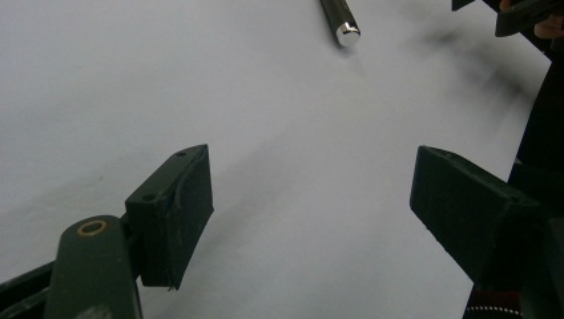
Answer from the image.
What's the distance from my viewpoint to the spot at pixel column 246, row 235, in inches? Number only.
5.7
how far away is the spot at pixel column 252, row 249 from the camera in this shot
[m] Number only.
0.143
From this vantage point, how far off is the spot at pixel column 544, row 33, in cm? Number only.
30.3
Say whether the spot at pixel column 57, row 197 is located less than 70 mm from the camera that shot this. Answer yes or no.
no
